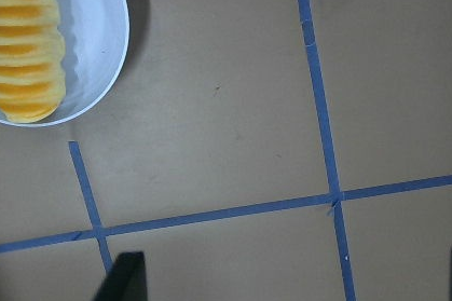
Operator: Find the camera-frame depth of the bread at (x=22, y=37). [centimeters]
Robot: It's roughly 43 centimeters from the lens.
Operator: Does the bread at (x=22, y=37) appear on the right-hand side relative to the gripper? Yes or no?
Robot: No
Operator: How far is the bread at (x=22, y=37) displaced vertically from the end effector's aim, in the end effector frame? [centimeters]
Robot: Moving 6 centimeters up aligns it.
